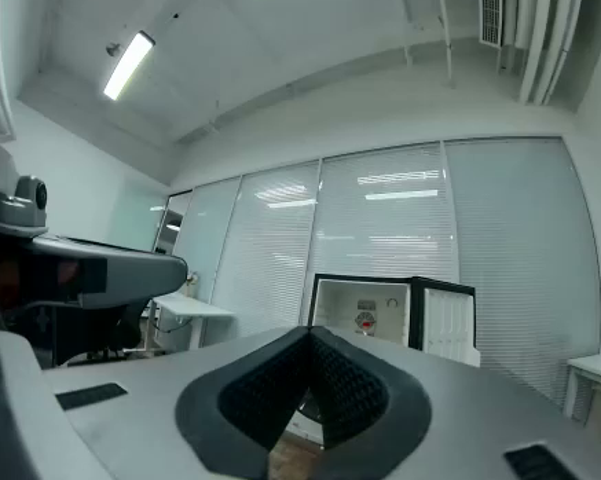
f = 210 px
Q1. For this image, determine the depth of the fridge at (388, 304).
A1. ~0.92 meters.

Q2. how far is the fridge at (388, 304) from pixel (202, 169) in real life
A2. ~3.21 meters.

Q3. Which is farther out, pixel (160, 124) or pixel (433, 134)?
A3. Pixel (160, 124).

Q4. Need to know if pixel (211, 237) is further from the camera than pixel (238, 281). True or false?
A4. True.

